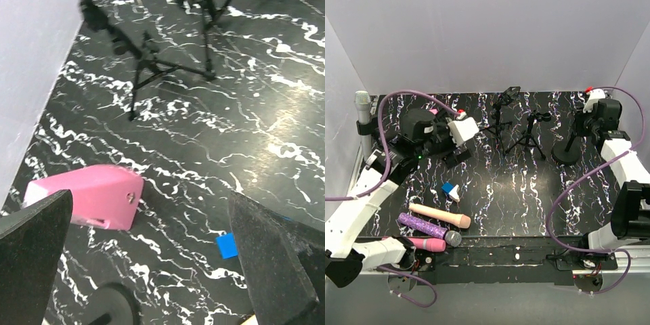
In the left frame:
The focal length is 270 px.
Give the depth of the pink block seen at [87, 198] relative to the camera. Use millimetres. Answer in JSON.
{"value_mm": 385}

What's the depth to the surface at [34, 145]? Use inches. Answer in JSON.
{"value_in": 25.2}

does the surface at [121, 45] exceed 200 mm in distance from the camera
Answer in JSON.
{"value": true}

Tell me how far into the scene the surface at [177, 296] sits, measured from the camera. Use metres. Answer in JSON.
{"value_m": 0.445}

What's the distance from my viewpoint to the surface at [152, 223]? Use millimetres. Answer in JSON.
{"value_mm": 480}

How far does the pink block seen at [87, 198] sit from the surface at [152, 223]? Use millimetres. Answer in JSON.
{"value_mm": 145}

